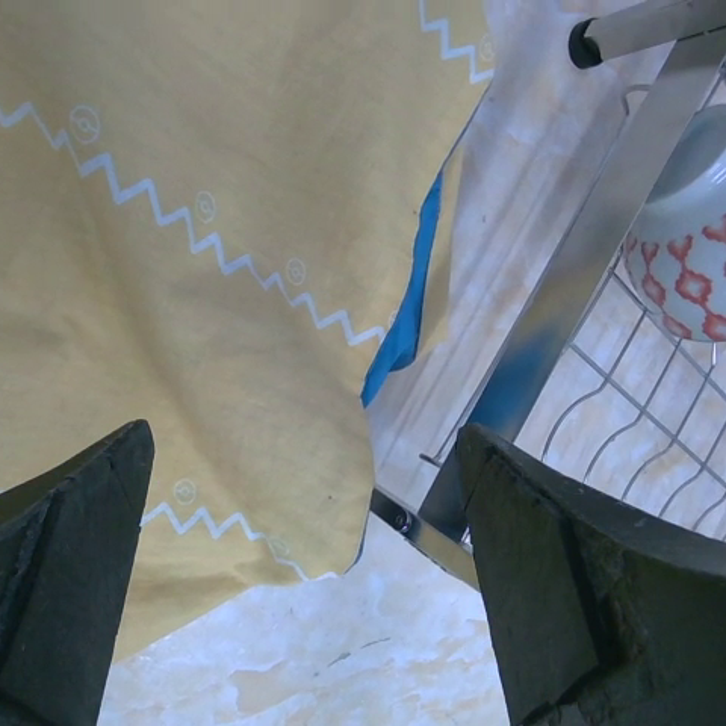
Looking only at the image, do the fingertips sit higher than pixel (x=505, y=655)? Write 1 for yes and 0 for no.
1
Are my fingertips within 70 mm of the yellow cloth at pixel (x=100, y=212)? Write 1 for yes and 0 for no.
0
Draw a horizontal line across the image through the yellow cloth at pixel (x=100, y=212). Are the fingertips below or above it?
below
